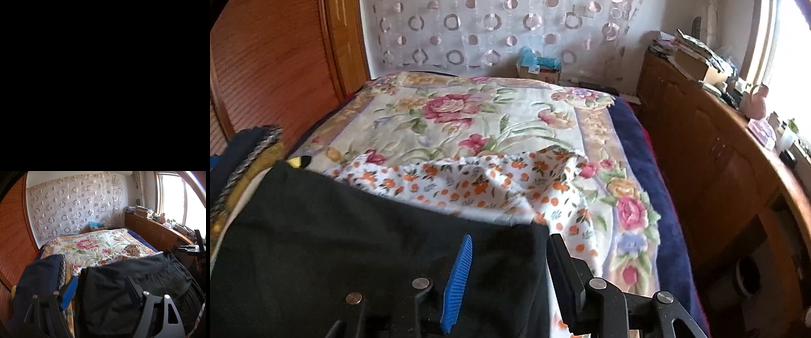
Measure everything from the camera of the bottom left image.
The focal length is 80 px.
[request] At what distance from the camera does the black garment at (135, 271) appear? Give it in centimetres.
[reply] 27.6cm
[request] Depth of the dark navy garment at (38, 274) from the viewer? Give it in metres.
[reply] 0.155m
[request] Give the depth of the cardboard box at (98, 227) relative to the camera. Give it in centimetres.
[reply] 169.9cm
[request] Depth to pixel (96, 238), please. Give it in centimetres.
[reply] 110.4cm
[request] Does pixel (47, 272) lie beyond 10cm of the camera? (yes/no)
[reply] Yes
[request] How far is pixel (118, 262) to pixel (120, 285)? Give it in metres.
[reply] 0.099m
